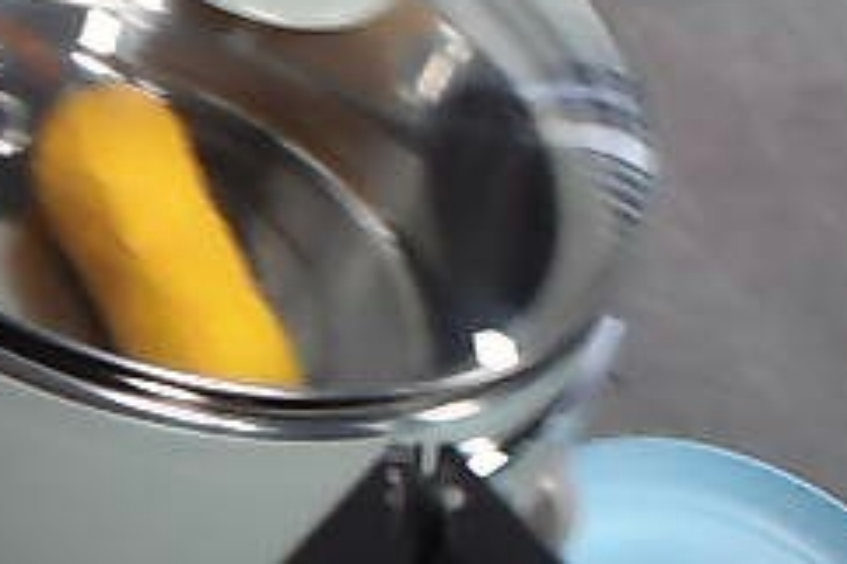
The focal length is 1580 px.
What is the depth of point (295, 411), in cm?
31.6
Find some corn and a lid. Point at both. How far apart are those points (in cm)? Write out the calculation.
Corn: pixel (166, 239), depth ≈ 41.7 cm
Lid: pixel (194, 1), depth ≈ 38.2 cm
Difference in the image plane ≈ 6.0 cm
Depth difference = 41.7 - 38.2 = 3.5 cm
Total distance = √(difference in the image plane² + depth difference²) = √(6.0² + 3.5²) = 6.9 cm
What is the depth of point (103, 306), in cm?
42.7
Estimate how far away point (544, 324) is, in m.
0.372
